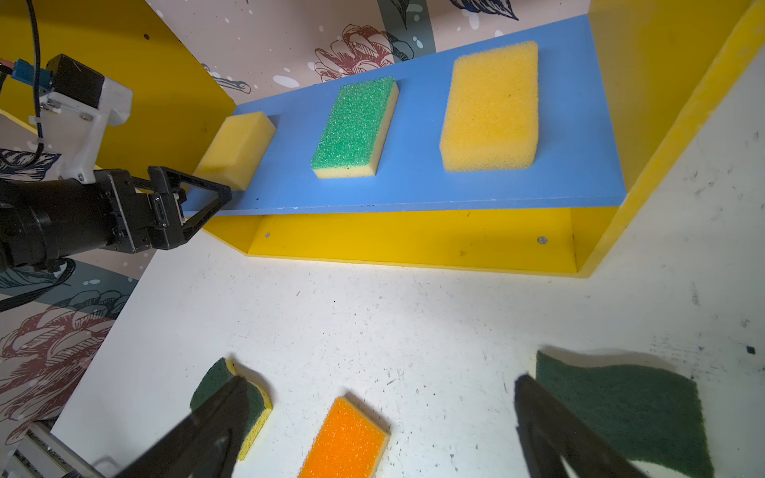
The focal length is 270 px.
Input: To push the orange-topped sponge at pixel 349,443 away from the coarse green-topped sponge at pixel 636,404, should I put my hand on the right or left side of the orange-topped sponge at pixel 349,443, as seen from the camera?
Output: right
Input: If the orange-topped sponge at pixel 349,443 and the coarse green-topped sponge at pixel 636,404 were packed in a box in reverse order from how the photo shows them, which side would the orange-topped sponge at pixel 349,443 be on, left or right?
Output: right
